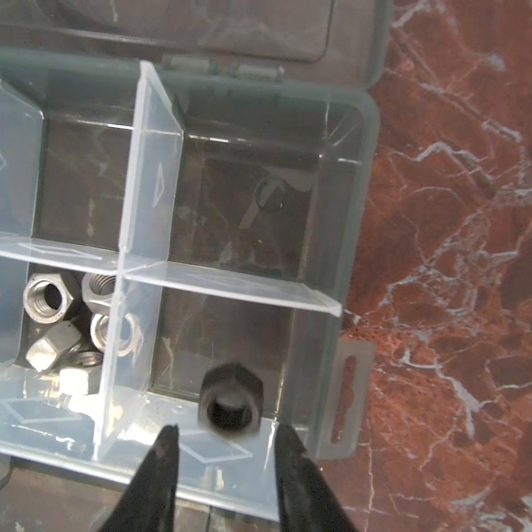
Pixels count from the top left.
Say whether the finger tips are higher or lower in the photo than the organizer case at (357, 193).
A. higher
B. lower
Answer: B. lower
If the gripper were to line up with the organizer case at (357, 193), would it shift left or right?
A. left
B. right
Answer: B. right
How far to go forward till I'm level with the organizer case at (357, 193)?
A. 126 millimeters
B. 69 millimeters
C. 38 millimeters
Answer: C. 38 millimeters
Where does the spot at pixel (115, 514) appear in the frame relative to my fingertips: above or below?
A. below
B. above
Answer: A. below
